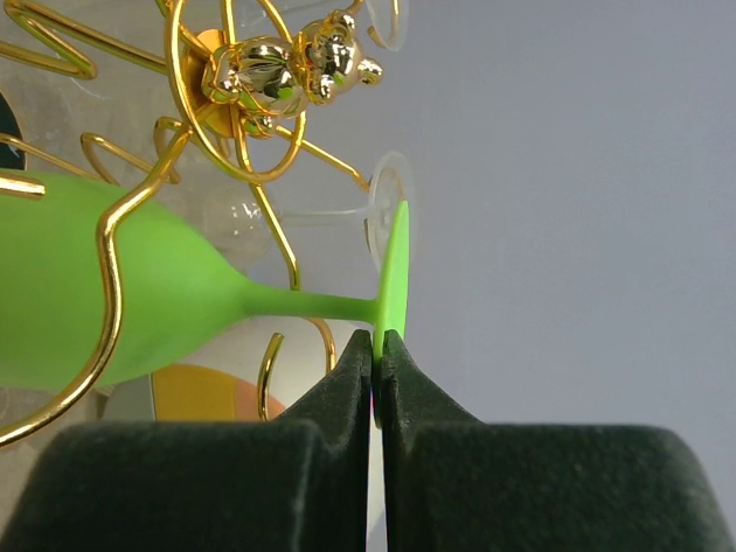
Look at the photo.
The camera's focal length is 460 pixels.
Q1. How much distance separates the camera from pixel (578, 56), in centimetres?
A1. 43.2

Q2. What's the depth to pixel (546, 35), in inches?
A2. 17.3

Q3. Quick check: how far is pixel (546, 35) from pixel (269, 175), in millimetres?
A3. 397

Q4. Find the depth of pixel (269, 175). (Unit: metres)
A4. 0.163

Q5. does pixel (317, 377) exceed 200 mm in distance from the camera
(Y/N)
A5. Y

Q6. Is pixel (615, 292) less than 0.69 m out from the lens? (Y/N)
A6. Y

